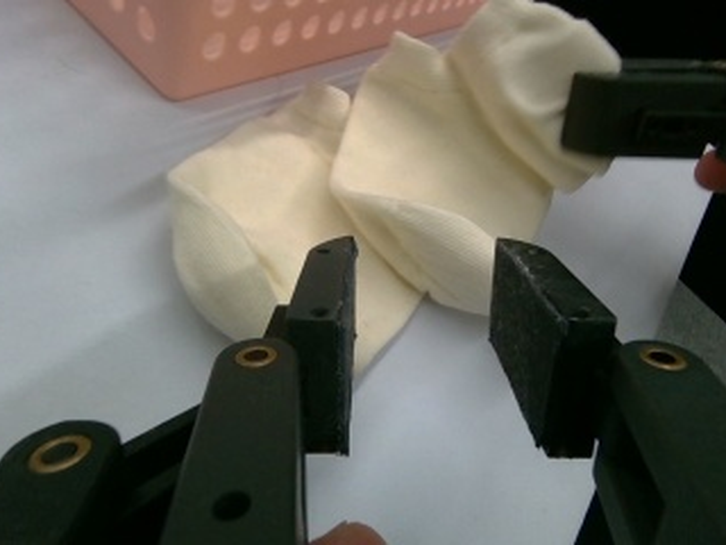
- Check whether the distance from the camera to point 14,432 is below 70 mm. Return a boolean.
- False
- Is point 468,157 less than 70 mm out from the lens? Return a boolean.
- False
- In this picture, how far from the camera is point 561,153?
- 151 mm
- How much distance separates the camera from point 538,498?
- 140 mm
